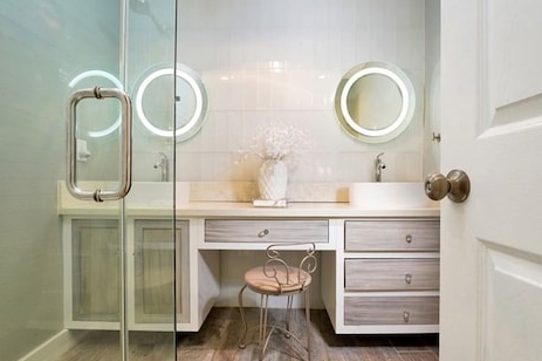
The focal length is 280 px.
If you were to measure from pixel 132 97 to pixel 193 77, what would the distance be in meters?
1.06

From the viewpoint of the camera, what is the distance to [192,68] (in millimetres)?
2056

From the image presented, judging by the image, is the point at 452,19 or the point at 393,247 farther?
the point at 393,247

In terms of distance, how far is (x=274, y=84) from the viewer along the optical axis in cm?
205

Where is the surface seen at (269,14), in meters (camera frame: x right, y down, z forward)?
(-0.01, -1.18, 2.06)

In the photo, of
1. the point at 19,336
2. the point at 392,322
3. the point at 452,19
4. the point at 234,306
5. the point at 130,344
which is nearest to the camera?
the point at 452,19

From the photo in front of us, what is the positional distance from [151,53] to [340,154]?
136 centimetres

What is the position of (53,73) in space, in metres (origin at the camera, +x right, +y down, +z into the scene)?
(-0.99, -0.48, 1.31)

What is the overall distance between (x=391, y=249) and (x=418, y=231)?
0.18 metres

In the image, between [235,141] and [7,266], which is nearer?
[7,266]

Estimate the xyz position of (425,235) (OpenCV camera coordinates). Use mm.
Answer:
(839, 298, 1517)

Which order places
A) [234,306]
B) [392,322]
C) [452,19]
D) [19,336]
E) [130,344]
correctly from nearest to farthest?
1. [452,19]
2. [130,344]
3. [19,336]
4. [392,322]
5. [234,306]

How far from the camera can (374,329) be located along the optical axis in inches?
58.9

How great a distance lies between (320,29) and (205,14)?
83 centimetres

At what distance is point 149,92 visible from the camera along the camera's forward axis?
3.76 feet

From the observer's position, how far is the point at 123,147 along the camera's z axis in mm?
837

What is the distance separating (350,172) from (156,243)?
4.59 feet

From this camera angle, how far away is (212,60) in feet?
6.76

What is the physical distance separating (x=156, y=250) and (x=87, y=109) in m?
0.70

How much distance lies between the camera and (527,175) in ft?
1.26

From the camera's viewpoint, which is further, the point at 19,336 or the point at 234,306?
the point at 234,306

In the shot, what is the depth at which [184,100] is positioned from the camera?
2025mm

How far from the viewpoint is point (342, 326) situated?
4.94ft
